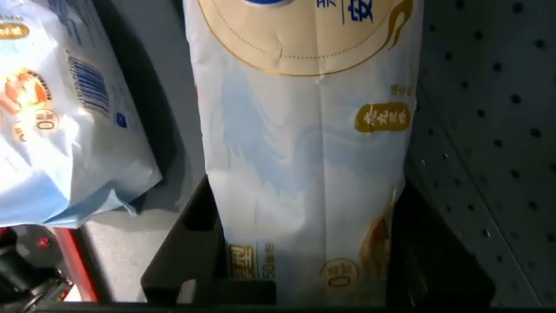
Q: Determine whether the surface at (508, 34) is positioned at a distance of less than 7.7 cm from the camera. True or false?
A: False.
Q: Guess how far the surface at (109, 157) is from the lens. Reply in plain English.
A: It's roughly 15.1 cm from the lens.
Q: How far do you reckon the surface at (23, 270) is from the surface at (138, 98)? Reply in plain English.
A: Looks like 85.2 cm.
